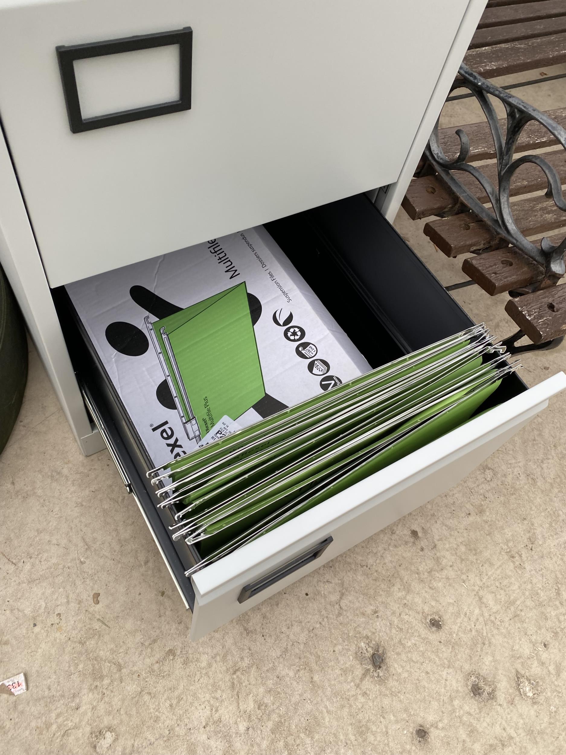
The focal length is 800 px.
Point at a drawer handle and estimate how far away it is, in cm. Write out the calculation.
Pixel: (120, 47)
Edges: (64, 93), (191, 59)
Span in pixels = √((191 − 64)² + (93 − 59)²) = 131 px
Actual span ≈ 11.0 cm
Depth = focal length × actual span / span in pixels = 800 × 11.0 / 131 = 67.2 cm
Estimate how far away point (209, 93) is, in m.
0.728
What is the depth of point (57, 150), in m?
0.694
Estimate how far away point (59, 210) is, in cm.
73.5
